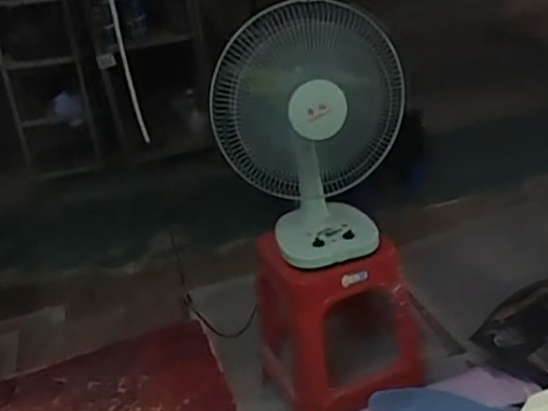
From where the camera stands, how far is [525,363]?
154.4cm

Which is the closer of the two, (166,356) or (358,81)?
(166,356)

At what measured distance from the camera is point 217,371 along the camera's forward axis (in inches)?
26.70

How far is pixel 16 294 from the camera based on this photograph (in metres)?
2.083

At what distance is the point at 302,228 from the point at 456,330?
0.718 m

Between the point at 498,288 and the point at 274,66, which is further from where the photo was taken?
the point at 498,288

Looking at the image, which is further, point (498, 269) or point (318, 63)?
point (498, 269)

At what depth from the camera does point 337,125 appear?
132.8 centimetres

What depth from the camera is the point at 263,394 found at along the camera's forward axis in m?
1.779

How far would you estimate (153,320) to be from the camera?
87.63 inches

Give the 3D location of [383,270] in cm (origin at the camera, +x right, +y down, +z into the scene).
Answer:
(26.6, 15.7, 149.7)

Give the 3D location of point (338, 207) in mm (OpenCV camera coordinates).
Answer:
(167, 6, 1599)

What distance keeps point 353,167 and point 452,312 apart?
0.779m

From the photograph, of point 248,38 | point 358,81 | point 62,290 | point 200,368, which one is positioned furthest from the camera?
point 62,290

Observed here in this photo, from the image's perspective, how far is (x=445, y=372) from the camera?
72.94 inches

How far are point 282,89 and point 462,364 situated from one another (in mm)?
1011

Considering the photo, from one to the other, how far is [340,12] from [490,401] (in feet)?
3.077

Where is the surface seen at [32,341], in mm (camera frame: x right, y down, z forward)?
(-771, 436, 2053)

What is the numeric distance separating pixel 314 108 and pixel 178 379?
0.741 meters

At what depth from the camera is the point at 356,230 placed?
4.993ft

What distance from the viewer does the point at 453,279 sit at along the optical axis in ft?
6.527

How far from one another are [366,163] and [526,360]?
26.35 inches

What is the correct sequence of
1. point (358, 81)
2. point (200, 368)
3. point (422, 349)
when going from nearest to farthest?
point (200, 368), point (358, 81), point (422, 349)
